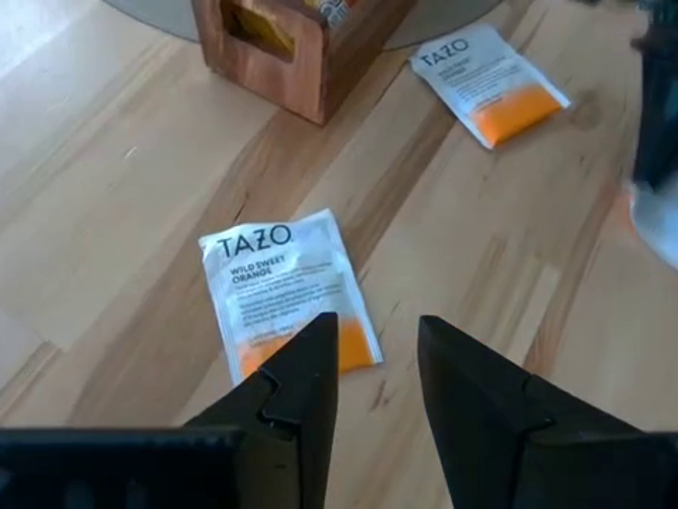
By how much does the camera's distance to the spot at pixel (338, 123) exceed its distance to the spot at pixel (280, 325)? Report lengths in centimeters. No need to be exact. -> 5 cm
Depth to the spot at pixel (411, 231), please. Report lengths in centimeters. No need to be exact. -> 24 cm
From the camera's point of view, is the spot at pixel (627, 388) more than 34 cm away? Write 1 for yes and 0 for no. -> 0
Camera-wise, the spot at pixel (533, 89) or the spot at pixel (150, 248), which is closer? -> the spot at pixel (150, 248)
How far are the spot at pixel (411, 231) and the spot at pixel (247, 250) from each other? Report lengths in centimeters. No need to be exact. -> 8 cm
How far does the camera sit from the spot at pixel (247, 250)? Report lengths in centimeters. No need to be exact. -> 22 cm
